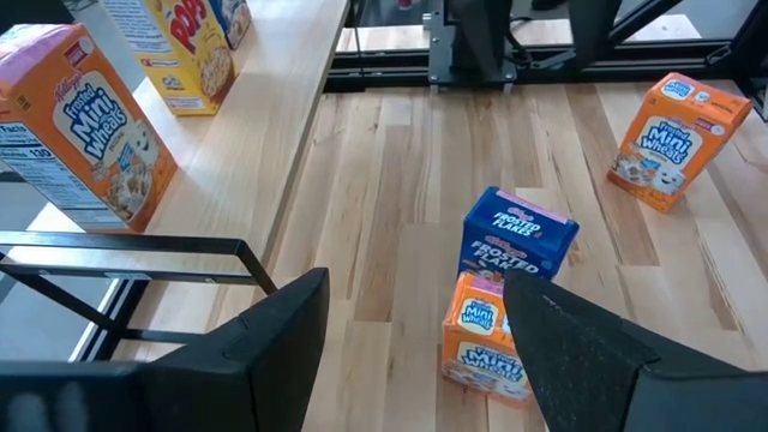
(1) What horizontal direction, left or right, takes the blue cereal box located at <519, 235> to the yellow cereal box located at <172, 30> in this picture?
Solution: left
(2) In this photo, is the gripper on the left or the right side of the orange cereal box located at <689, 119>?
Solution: left
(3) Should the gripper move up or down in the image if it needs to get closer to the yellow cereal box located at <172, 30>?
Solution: up
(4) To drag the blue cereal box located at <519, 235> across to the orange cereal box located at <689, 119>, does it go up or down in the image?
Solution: up
